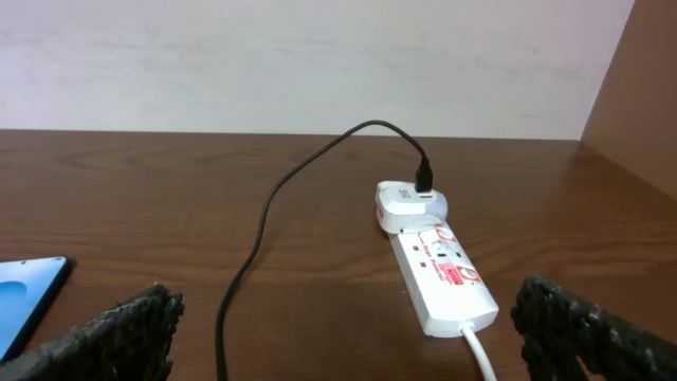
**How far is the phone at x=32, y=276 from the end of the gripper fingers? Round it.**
0.34 metres.

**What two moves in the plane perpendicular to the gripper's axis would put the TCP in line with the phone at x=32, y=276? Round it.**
Left: 0.27 metres, down: 0.12 metres.

